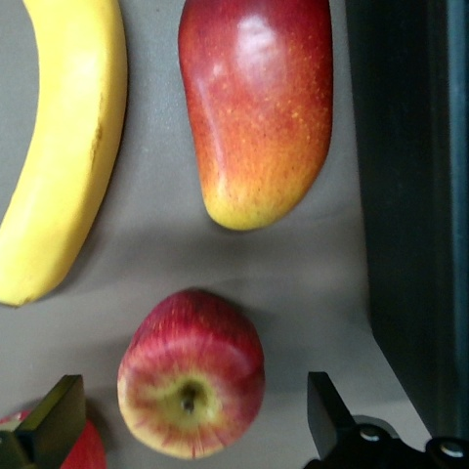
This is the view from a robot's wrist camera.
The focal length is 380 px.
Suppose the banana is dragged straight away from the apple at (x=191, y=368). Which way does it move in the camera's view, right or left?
Left
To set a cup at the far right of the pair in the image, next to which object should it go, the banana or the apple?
The apple
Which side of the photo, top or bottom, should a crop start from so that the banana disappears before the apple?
Top
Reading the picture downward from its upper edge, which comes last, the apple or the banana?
The apple
